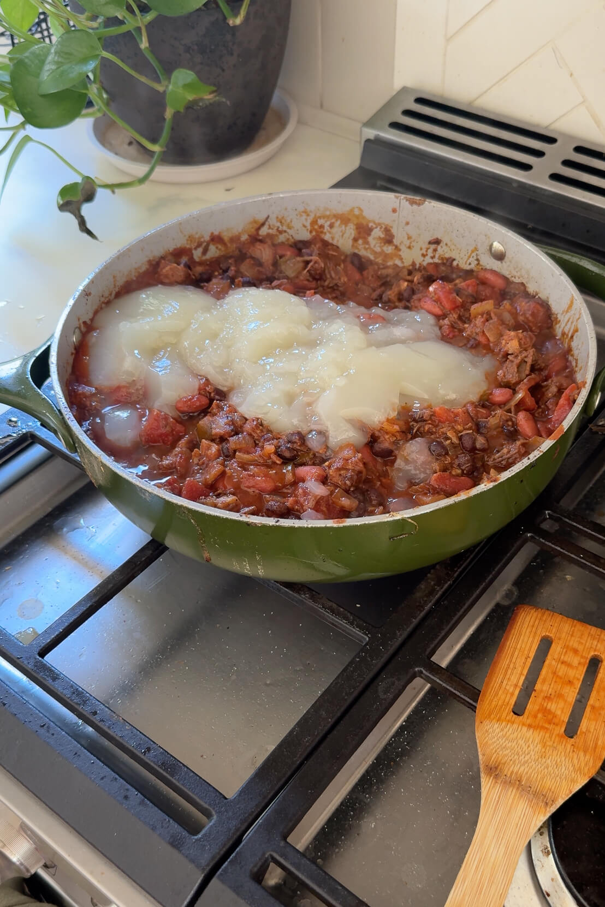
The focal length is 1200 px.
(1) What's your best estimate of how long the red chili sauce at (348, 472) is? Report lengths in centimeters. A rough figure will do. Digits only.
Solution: 31
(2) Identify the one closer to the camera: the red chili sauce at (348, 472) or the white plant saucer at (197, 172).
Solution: red chili sauce
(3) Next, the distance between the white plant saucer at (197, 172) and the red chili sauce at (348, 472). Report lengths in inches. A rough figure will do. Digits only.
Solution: 16
